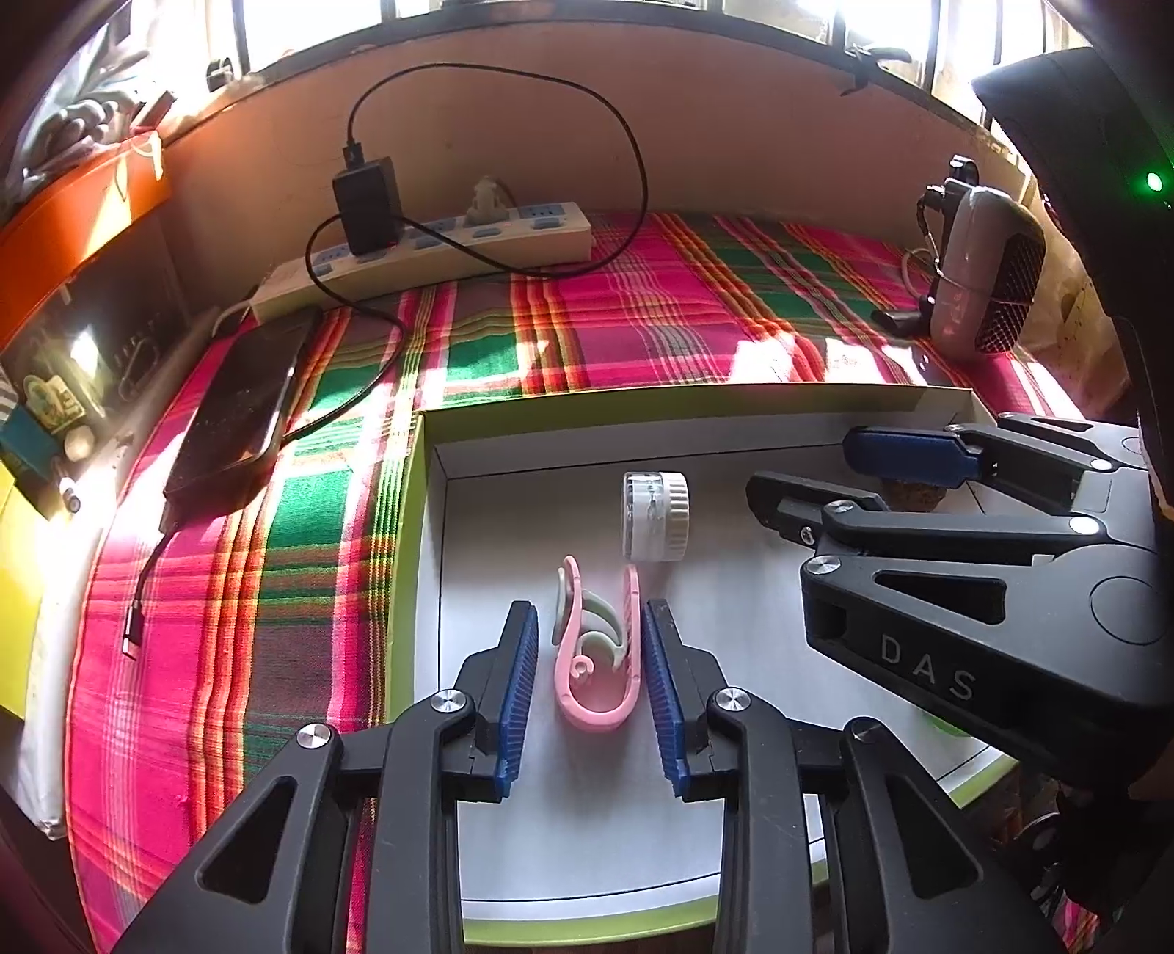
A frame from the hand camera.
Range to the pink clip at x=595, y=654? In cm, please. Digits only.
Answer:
11.2
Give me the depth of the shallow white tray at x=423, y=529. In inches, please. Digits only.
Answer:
5.0
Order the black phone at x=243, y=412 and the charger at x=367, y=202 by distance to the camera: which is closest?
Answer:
black phone
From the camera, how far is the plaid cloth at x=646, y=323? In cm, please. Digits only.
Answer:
23.2
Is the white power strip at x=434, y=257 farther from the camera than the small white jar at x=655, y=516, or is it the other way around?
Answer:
white power strip
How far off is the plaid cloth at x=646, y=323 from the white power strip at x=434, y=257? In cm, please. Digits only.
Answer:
15.0
